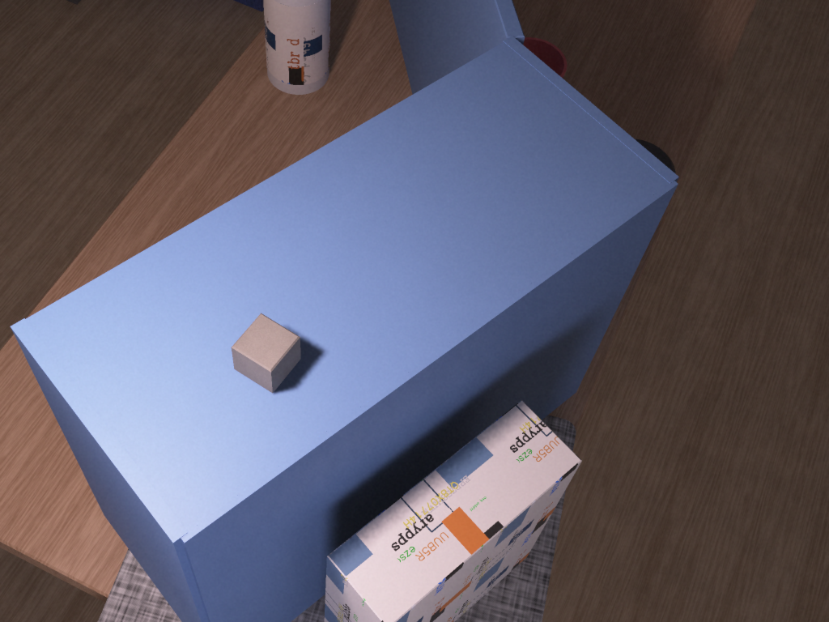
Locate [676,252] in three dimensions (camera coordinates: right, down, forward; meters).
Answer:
(0.574, -0.129, 2.212)

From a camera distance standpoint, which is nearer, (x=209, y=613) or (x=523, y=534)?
(x=209, y=613)

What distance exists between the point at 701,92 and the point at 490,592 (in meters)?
0.648

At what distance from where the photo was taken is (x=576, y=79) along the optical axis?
1.166 m

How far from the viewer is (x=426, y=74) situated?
1043 mm

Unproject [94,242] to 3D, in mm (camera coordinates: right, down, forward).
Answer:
(-315, -67, 992)

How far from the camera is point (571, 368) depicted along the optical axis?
86.7 cm

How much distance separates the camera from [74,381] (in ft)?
1.872

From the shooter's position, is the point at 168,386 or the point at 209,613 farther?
the point at 209,613

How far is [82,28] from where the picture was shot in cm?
240.8

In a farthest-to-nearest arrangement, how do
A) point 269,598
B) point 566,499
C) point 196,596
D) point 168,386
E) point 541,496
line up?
point 566,499, point 269,598, point 541,496, point 196,596, point 168,386

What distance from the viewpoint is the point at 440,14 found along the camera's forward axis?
951mm

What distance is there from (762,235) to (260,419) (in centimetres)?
191.2

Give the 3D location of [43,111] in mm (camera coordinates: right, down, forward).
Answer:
(-833, -448, 2265)

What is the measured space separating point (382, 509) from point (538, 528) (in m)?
0.123

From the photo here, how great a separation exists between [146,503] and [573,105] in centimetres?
39.8

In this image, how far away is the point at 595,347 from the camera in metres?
0.869

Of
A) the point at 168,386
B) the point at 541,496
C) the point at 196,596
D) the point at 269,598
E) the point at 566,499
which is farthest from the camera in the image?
the point at 566,499

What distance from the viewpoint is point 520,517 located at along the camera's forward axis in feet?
2.206

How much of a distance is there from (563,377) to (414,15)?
0.441 meters

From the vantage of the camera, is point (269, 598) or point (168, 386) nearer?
point (168, 386)

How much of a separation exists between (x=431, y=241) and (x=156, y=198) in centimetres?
47.6

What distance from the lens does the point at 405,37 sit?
1.127 metres
